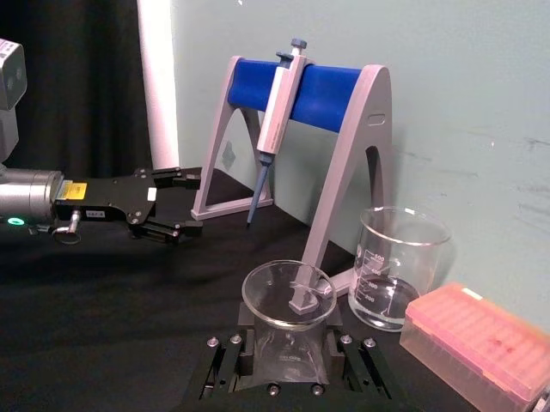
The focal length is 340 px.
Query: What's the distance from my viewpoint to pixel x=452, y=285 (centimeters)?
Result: About 37.4 cm
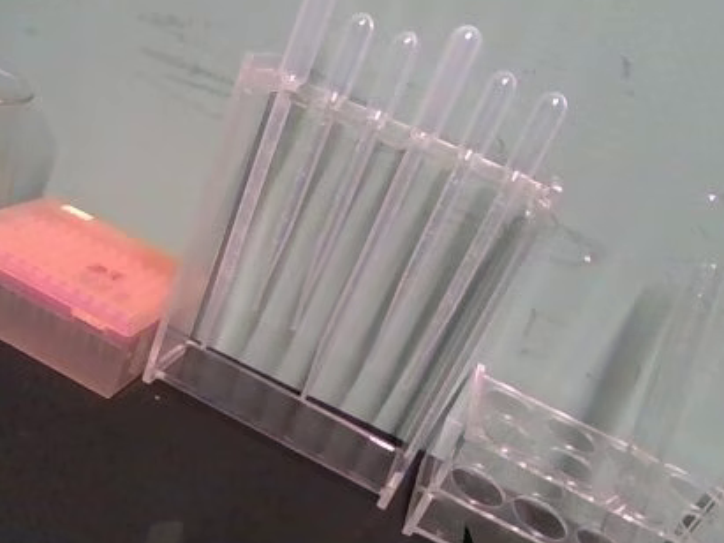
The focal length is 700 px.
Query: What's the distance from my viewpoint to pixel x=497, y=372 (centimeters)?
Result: About 41.0 cm
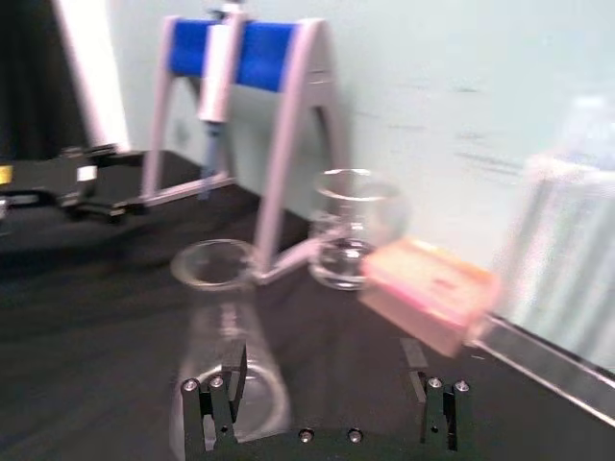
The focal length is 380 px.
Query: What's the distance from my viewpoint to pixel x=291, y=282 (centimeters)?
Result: About 44.3 cm
